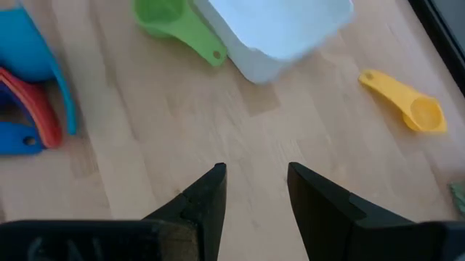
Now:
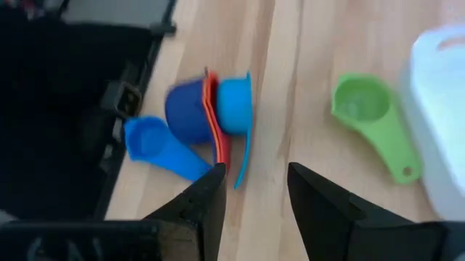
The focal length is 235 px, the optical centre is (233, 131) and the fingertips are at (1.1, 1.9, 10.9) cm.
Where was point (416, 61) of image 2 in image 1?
out of view
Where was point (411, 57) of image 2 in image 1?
out of view
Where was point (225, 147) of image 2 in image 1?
[41, 102]
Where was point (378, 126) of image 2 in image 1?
[181, 22]
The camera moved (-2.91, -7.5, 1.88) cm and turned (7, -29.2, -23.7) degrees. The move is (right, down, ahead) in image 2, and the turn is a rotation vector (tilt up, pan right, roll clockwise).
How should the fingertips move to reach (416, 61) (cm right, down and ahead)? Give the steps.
Match in image 1: out of view, so can't triangulate
Estimated depth ≈ 23.8 cm
Right of the camera ≈ 18.8 cm
Down from the camera ≈ -7.2 cm
Offset = (right, down, depth) − fingertips = (18.8, -7.2, 23.8) − (1.1, 1.9, 10.9) = (17.7, -9.1, 12.9) cm
Would the fingertips close on that exact spot? no
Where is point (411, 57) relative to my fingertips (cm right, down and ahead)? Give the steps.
Match in image 1: out of view, so can't triangulate
Estimated depth ≈ 24.3 cm
Right of the camera ≈ 18.6 cm
Down from the camera ≈ -7.8 cm
Offset = (right, down, depth) − fingertips = (18.6, -7.8, 24.3) − (1.1, 1.9, 10.9) = (17.5, -9.7, 13.4) cm
Would the fingertips close on that exact spot? no
